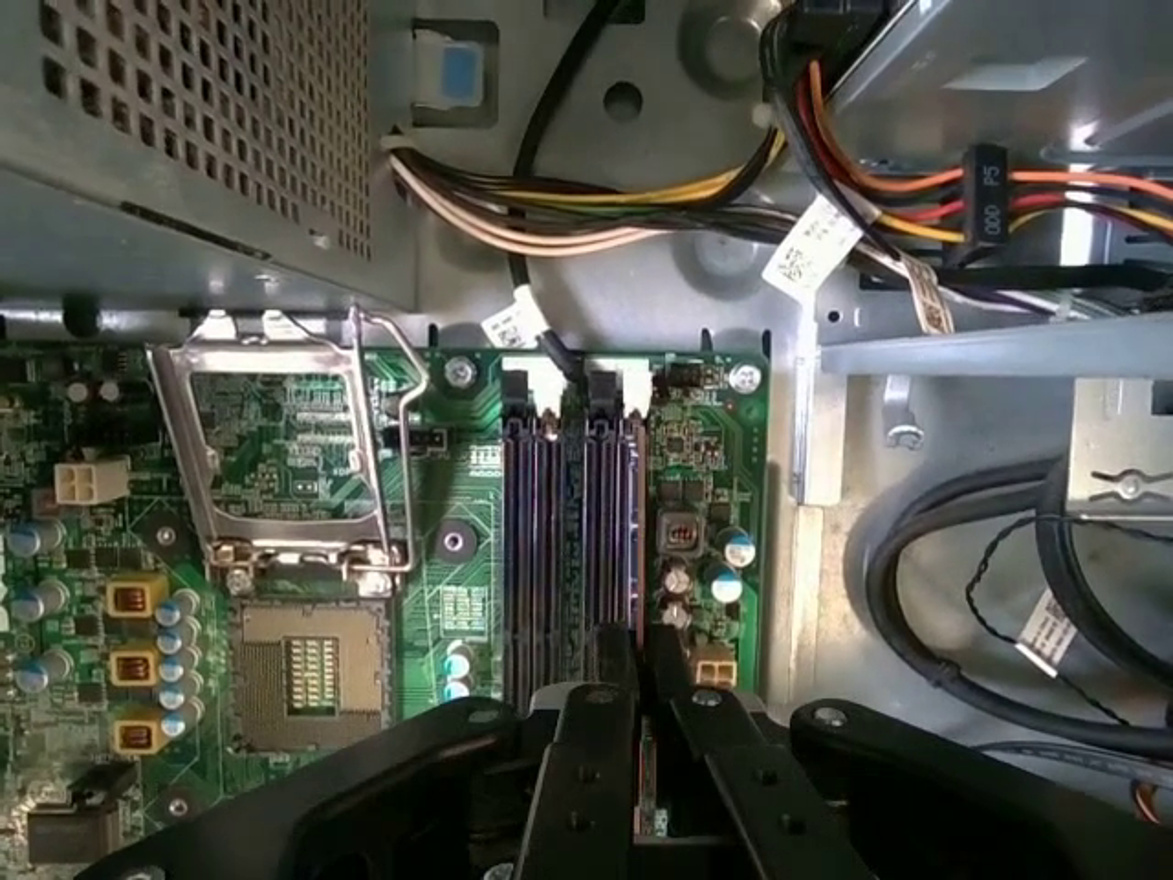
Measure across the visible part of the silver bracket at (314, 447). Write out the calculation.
Physical span ≈ 5.3 cm
Opposite edges: (177, 452), (408, 445)
Apparent span = √((408 − 177)² + (452 − 445)²) = 231 px
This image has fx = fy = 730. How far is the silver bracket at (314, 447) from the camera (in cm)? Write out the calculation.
Distance from the camera = focal length × physical span ÷ apparent span = 730 × 5.3 ÷ 231 = 16.7 cm
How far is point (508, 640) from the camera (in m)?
0.18
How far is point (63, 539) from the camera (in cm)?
18.6
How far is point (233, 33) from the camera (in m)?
0.09
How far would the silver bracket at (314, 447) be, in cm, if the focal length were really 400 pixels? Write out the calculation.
Distance from the camera = focal length × physical span ÷ apparent span = 400 × 5.3 ÷ 231 = 9.2 cm
